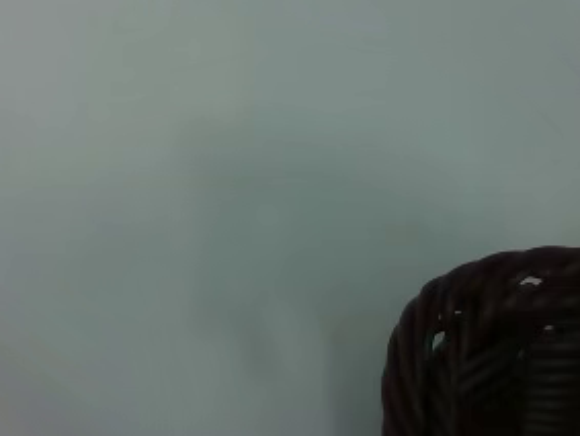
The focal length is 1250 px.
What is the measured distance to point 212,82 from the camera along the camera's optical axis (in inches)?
16.97

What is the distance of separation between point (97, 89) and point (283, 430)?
137mm

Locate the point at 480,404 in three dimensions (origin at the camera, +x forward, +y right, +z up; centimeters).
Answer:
(33.5, 5.1, -5.0)

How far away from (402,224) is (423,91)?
53 mm

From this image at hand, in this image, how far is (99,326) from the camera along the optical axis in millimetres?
385

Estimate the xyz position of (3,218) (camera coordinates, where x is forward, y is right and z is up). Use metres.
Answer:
(0.401, -0.093, 0.000)

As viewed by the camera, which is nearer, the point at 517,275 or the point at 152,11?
the point at 517,275

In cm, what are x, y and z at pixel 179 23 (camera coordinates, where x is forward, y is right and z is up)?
(44.3, -3.9, 6.9)

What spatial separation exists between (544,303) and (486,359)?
0.067ft

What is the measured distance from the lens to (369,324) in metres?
0.391

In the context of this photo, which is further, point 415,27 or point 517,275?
point 415,27

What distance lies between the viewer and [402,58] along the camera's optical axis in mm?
441

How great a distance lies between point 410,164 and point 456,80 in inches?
1.52

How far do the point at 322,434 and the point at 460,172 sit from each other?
10.4cm

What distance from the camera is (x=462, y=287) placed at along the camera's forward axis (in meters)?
0.322

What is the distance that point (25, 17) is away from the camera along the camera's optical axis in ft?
1.448

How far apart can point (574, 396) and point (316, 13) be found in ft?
0.577

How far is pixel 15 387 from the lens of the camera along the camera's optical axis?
373mm

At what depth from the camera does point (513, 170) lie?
422 millimetres

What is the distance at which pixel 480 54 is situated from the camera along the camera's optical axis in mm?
444
